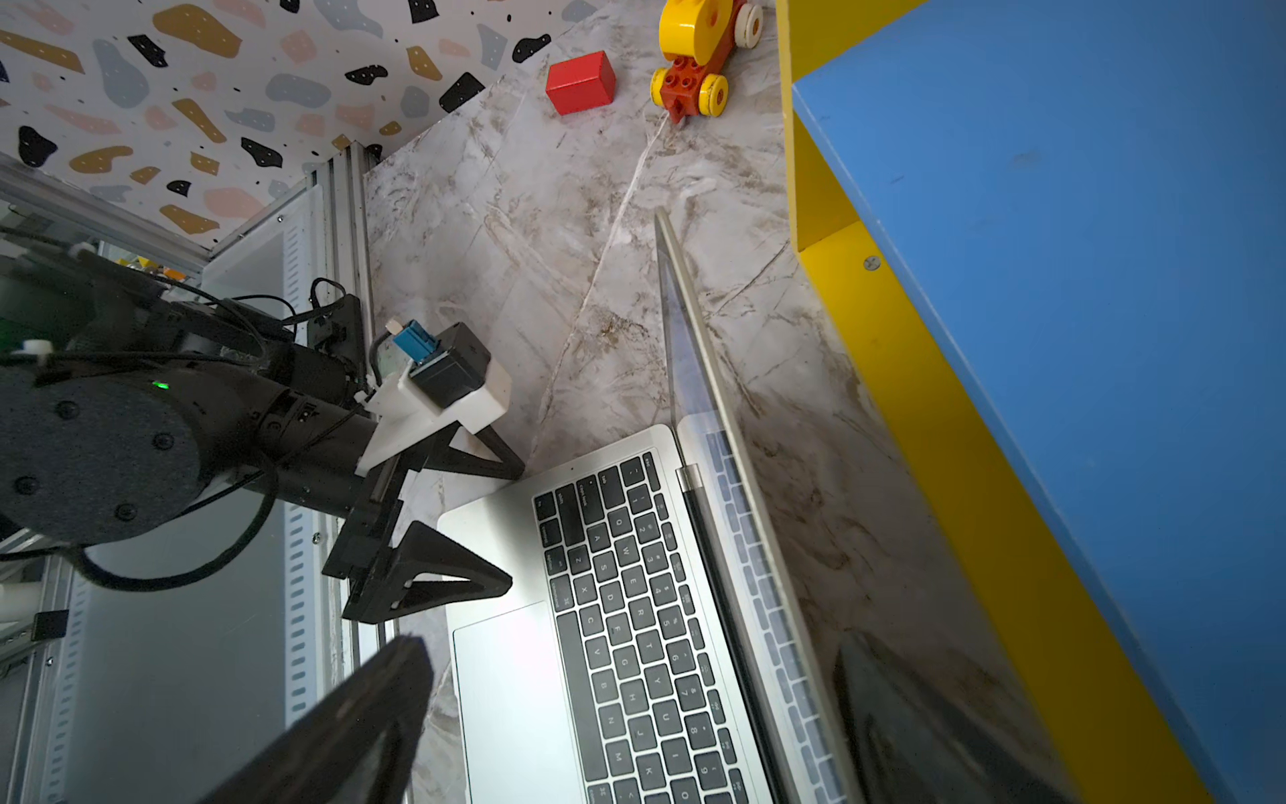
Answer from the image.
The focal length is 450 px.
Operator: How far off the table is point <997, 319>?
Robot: around 14.4 centimetres
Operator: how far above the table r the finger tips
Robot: around 21.4 centimetres
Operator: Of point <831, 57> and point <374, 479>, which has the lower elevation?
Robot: point <374, 479>
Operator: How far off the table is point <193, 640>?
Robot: around 0.0 centimetres
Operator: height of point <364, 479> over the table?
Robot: around 12.4 centimetres
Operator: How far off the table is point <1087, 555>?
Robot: around 14.3 centimetres
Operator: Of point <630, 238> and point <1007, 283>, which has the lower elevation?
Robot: point <630, 238>
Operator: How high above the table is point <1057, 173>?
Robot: around 14.5 centimetres
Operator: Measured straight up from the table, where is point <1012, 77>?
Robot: around 14.6 centimetres
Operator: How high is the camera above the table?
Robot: around 31.3 centimetres
